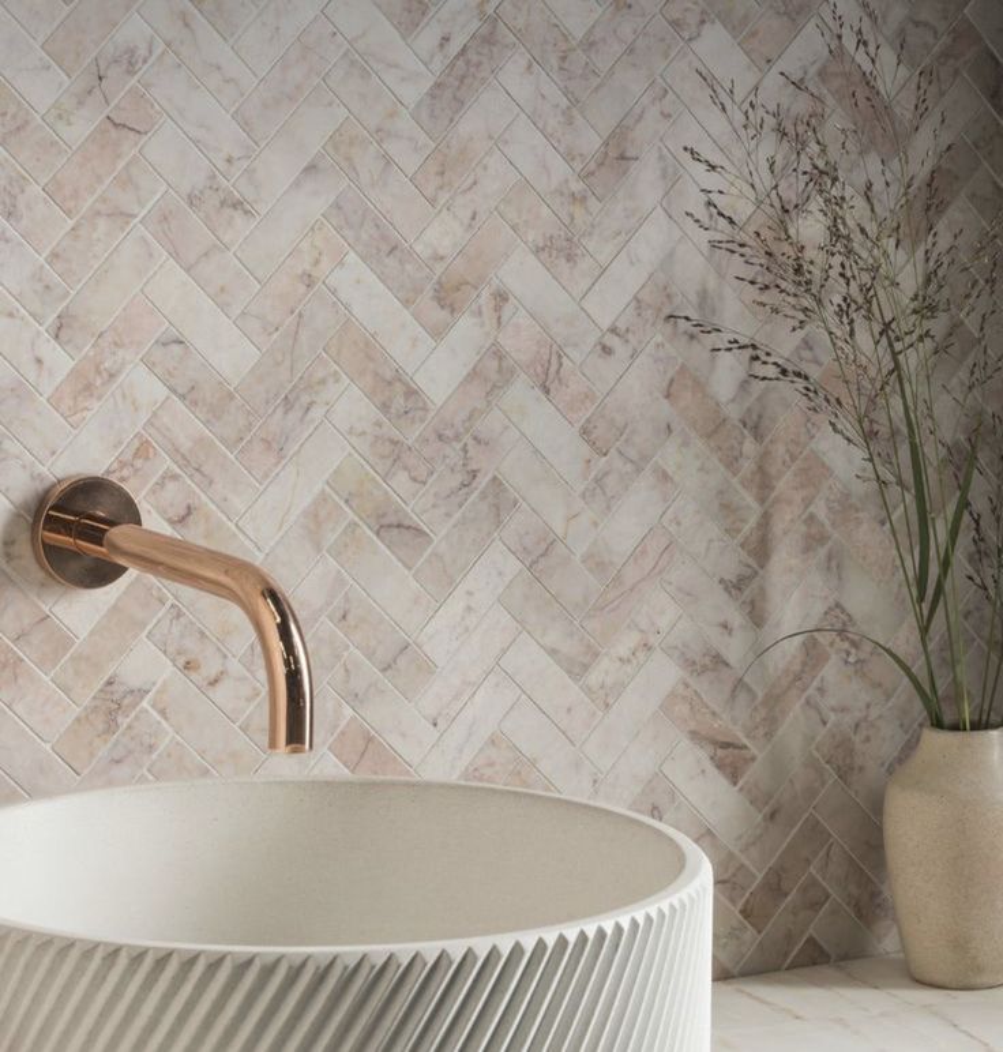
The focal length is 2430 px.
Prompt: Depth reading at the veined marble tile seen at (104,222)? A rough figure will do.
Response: about 1.3 m

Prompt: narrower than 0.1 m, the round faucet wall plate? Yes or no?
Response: yes

